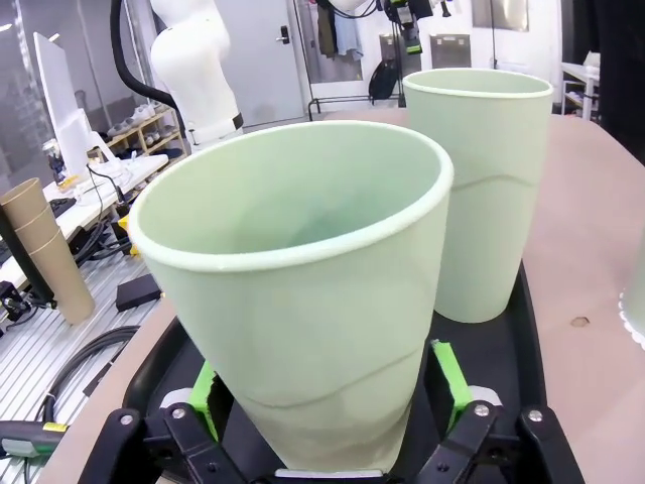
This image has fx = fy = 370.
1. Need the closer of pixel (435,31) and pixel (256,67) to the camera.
Pixel (435,31)
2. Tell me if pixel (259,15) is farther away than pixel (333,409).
Yes
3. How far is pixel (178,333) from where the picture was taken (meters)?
0.26 m
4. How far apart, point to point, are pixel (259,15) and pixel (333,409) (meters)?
4.28 m
